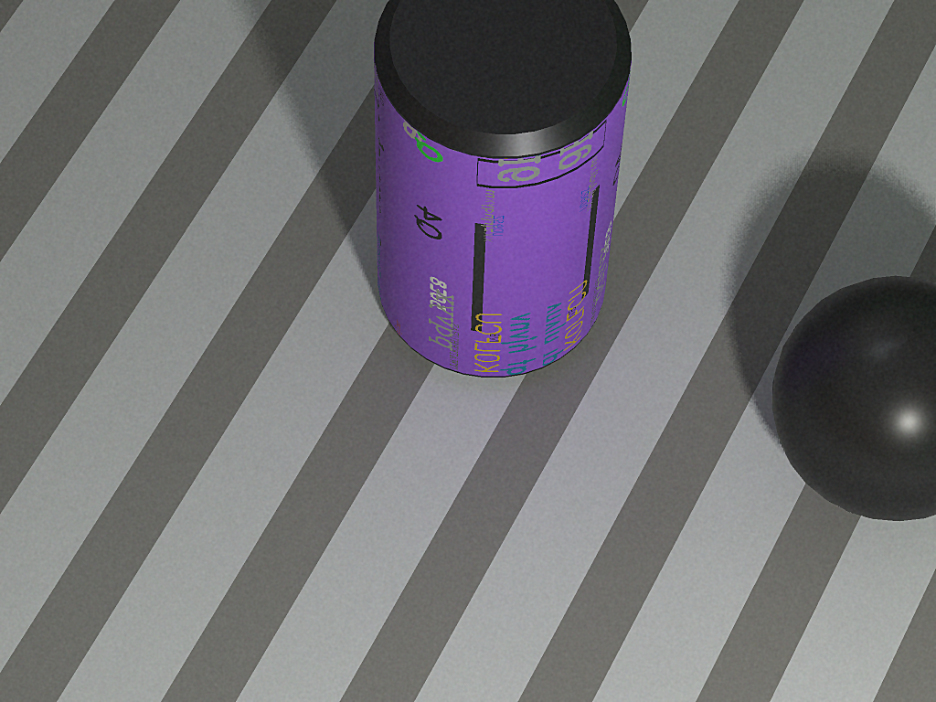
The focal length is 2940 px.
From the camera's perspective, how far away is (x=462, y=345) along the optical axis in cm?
82.1

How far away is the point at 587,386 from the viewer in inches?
33.04

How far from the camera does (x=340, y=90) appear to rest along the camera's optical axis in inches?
34.96

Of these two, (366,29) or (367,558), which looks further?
(366,29)

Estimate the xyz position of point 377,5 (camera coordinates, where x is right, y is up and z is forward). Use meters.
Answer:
(-0.028, 0.106, 0.904)

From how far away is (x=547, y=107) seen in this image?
739 mm

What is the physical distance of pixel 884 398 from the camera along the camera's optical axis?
768 mm

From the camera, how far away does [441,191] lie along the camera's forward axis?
0.757 m

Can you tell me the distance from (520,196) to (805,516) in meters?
0.136

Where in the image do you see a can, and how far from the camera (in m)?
[497,175], 0.743 m

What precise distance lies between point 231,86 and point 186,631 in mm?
180

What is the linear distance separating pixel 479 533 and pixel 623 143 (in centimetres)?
13.7

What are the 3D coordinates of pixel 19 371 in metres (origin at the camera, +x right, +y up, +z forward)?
(-0.128, -0.006, 0.838)

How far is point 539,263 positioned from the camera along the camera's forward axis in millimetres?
785

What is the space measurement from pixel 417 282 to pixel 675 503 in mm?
96

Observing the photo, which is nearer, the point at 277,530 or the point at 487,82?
the point at 487,82

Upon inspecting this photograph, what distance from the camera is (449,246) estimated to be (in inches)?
30.64

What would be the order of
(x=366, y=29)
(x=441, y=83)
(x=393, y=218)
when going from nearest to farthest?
(x=441, y=83) → (x=393, y=218) → (x=366, y=29)
